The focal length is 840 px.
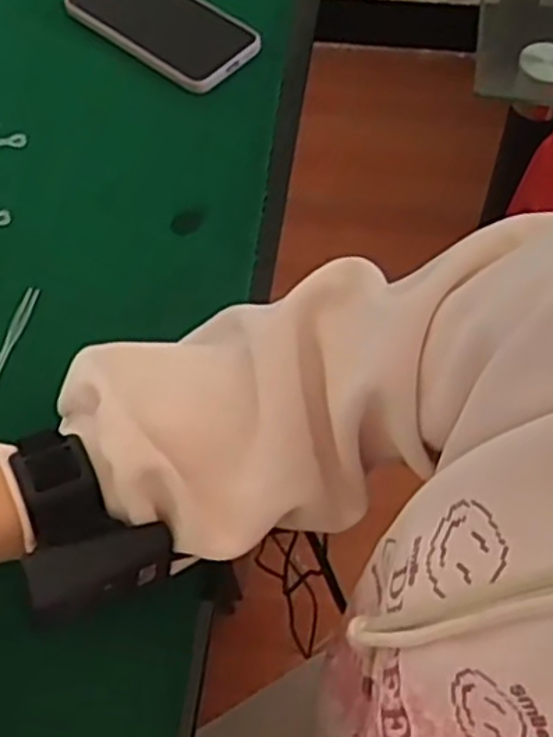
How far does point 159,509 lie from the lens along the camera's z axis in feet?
1.41

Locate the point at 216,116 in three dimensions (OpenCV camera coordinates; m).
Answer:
(-0.047, -0.199, 0.664)

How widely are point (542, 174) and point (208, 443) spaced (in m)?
0.78

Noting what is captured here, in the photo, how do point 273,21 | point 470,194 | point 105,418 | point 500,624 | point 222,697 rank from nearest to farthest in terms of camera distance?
point 500,624 → point 105,418 → point 273,21 → point 222,697 → point 470,194

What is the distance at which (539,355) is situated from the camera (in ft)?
1.03

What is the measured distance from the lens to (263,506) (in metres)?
0.43

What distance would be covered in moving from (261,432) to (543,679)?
0.662 ft

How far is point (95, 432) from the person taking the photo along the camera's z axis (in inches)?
16.64

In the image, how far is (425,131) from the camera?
1.56 meters

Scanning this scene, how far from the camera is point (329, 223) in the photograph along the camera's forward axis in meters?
1.46

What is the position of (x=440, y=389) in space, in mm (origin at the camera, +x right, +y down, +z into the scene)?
(75, 9, 381)

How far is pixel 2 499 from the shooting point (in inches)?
16.33

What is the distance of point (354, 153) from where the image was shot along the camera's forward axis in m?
1.54

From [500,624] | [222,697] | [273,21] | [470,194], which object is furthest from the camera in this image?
[470,194]

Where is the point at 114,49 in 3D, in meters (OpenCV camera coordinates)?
(-0.128, -0.253, 0.671)

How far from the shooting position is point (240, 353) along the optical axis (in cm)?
45.5

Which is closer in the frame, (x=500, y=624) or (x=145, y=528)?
(x=500, y=624)

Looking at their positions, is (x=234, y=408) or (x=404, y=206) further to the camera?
(x=404, y=206)

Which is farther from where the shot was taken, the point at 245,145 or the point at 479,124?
the point at 479,124

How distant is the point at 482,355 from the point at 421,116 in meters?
1.35

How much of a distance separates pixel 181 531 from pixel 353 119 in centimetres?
131.4

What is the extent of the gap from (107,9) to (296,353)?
1.309 ft

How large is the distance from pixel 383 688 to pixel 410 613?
3.7 centimetres
